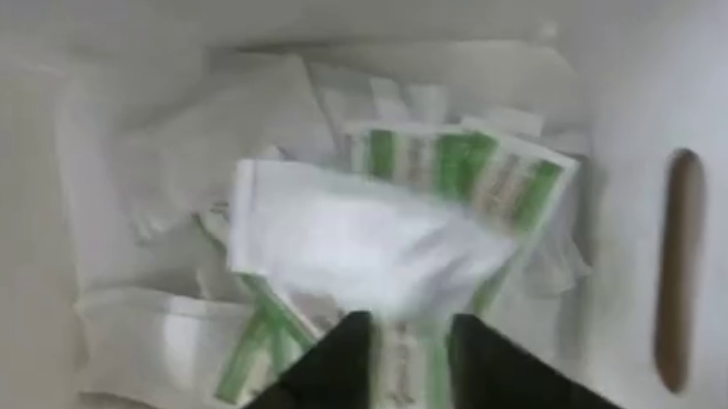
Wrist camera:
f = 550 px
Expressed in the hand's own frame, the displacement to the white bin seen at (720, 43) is 5.7 centimeters right, 5.7 centimeters up and 1.4 centimeters forward.
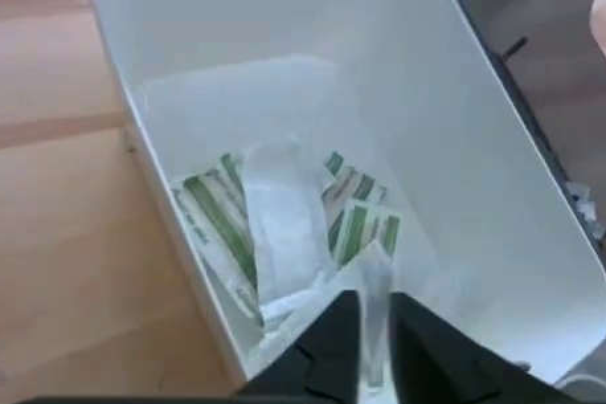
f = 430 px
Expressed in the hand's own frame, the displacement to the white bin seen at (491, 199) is 5.9 centimeters right, 0.8 centimeters up and 9.2 centimeters forward.
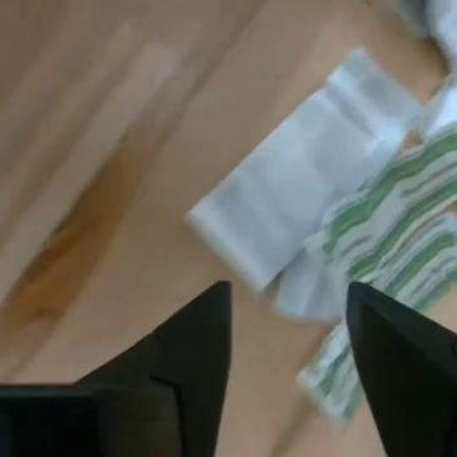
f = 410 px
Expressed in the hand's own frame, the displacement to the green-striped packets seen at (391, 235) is 4.0 centimeters right, 0.4 centimeters up and 4.3 centimeters forward.
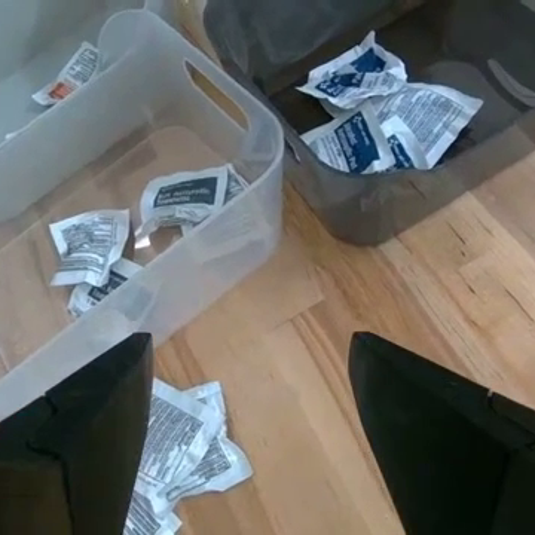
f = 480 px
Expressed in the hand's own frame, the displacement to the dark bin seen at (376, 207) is 6.2 centimeters right, 0.5 centimeters up and 11.5 centimeters forward.
